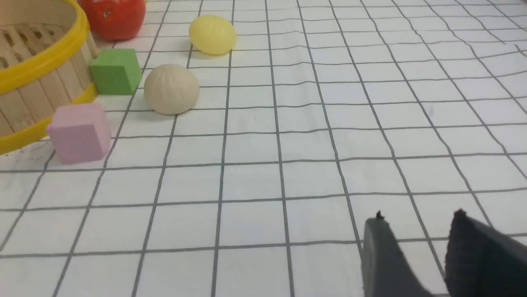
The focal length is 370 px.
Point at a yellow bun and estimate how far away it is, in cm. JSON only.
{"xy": [212, 34], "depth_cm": 42.7}
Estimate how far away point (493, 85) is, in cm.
39.3
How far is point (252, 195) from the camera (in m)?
0.285
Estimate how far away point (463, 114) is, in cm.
35.6
